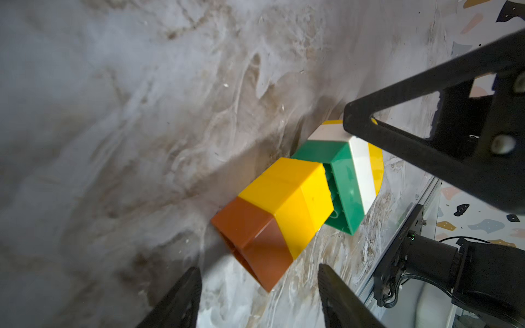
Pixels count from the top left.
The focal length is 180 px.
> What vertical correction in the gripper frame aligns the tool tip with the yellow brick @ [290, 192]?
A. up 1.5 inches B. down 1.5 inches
A. up 1.5 inches
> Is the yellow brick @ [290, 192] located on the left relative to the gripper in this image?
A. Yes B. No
B. No
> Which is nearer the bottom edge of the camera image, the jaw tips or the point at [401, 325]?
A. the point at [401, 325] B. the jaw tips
A. the point at [401, 325]
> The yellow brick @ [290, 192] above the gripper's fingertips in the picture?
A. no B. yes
B. yes
